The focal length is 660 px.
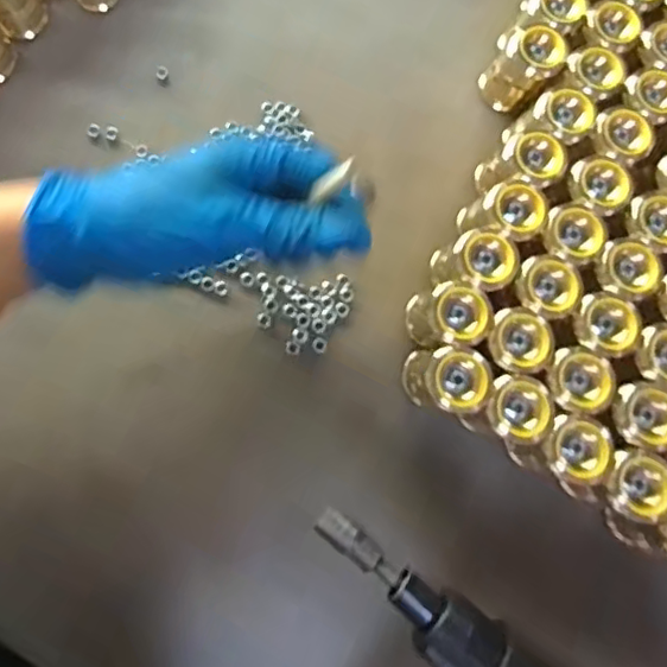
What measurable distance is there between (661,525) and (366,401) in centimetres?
15.0

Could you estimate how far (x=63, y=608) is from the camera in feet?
1.27

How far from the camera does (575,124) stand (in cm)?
36.2

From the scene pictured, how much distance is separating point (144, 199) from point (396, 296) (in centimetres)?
18.4

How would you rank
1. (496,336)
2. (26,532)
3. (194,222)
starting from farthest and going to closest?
(26,532) > (496,336) > (194,222)

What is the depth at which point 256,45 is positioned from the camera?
1.288 ft

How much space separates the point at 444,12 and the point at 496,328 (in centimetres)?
21.7

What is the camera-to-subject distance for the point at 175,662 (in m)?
0.39

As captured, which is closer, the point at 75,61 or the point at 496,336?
the point at 496,336

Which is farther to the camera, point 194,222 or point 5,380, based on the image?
point 5,380

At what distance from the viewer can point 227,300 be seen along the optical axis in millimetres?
388

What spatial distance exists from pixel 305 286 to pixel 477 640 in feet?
0.64

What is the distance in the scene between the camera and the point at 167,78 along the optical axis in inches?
15.16

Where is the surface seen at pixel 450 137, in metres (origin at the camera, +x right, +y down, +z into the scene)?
(0.073, -0.128, 0.410)

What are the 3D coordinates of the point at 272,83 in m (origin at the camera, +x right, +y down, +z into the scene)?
(-0.040, -0.160, 0.395)

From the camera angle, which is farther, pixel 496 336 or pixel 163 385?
pixel 163 385

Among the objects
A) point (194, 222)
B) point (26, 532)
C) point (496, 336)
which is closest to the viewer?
point (194, 222)

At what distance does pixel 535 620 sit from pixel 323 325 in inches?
7.50

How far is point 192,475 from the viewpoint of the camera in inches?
15.63

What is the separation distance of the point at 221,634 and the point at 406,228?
243mm

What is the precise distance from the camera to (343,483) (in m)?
0.40

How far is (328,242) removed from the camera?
28.2 centimetres

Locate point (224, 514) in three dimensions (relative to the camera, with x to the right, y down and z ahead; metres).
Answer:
(-0.063, 0.093, 0.398)
